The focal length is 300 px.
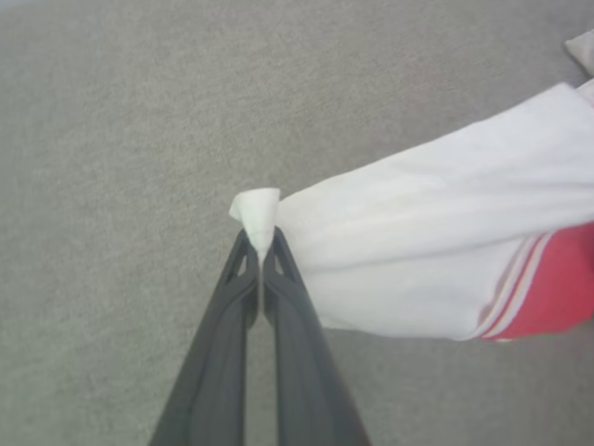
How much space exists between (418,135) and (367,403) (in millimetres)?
162

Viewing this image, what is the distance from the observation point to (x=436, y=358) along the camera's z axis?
170 millimetres

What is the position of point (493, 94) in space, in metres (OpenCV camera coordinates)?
(0.140, -0.092, 0.222)

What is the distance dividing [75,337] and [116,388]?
0.110 ft

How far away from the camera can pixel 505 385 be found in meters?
0.173

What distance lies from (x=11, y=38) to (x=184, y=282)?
0.256 metres

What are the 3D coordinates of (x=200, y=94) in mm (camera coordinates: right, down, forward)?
(-66, -88, 200)

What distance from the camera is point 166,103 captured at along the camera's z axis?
196mm

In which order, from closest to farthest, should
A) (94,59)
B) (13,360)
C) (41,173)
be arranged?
(13,360) → (41,173) → (94,59)

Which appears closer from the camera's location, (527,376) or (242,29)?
(527,376)

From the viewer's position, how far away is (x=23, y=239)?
15.9cm

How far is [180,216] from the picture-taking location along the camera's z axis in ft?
0.560

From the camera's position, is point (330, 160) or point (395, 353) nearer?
point (395, 353)

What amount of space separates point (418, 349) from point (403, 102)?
0.513 ft

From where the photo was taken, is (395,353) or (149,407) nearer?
(149,407)

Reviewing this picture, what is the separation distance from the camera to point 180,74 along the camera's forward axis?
0.205 meters

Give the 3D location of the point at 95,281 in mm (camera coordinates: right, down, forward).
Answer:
(-109, 32, 156)

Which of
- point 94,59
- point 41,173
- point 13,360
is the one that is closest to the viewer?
point 13,360

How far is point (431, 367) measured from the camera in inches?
6.63

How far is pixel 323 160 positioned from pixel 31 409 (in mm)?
205

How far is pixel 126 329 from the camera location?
0.151 meters

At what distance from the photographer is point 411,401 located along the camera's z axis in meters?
0.163

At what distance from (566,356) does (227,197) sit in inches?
8.57
